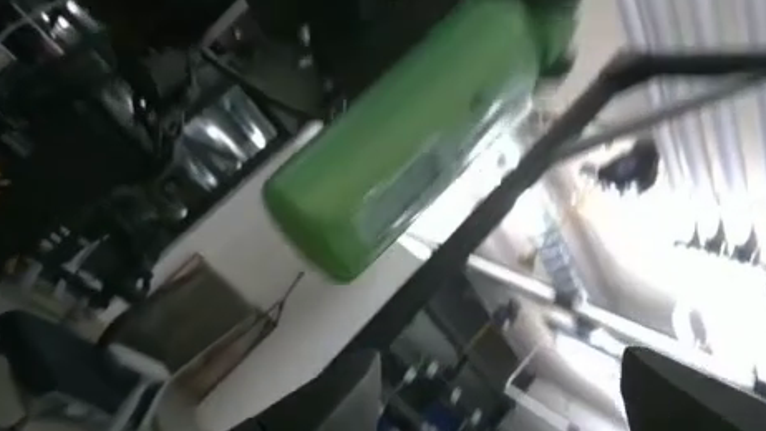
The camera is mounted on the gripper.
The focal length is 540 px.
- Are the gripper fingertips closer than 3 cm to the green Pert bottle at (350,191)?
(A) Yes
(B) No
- (B)
